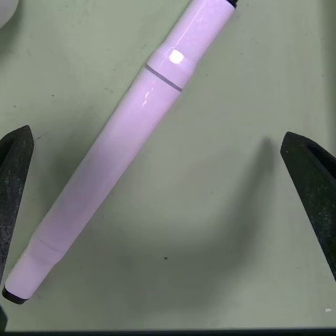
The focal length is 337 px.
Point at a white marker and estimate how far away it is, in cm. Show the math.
Pixel: (119, 138)
Opposite edges: (103, 129), (137, 153)
Span in pixels = √((137 - 103)² + (153 - 129)²) = 42 px
True span ≈ 1.5 cm
Depth = focal length × true span / span in pixels = 337 × 1.5 / 42 = 12.0 cm
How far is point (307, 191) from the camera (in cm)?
10.6
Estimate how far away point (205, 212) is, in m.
0.150
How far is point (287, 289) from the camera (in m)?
0.164
